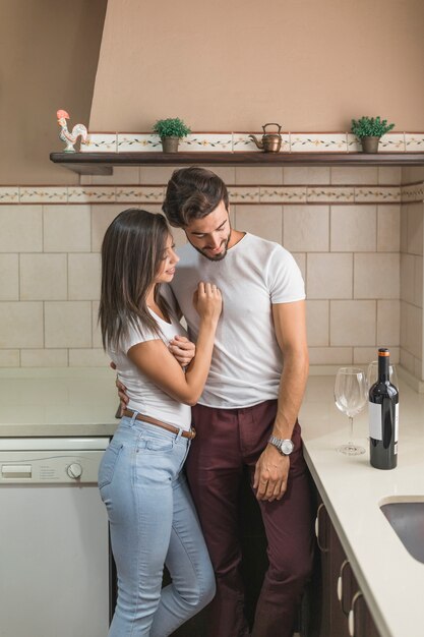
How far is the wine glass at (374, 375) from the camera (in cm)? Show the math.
Endpoints: (366, 375), (396, 375)
True span ≈ 7.7 cm
Span in pixels = 396 - 366 = 30 px
Focal length ≈ 770 px
Depth = focal length · true span / span in pixels = 770 · 7.7 / 30 = 197.6 cm
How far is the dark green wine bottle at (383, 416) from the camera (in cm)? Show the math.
Endpoints: (383, 349), (383, 469)
True span ≈ 28.2 cm
Span in pixels = 469 - 349 = 120 px
Depth = focal length · true span / span in pixels = 770 · 28.2 / 120 = 180.9 cm
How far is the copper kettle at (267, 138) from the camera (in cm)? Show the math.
Endpoints: (249, 136), (281, 136)
True span ≈ 10.9 cm
Span in pixels = 281 - 249 = 32 px
Depth = focal length · true span / span in pixels = 770 · 10.9 / 32 = 262.3 cm
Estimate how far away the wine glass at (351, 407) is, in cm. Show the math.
Endpoints: (350, 366), (350, 455)
True span ≈ 22.7 cm
Span in pixels = 455 - 366 = 89 px
Depth = focal length · true span / span in pixels = 770 · 22.7 / 89 = 196.4 cm
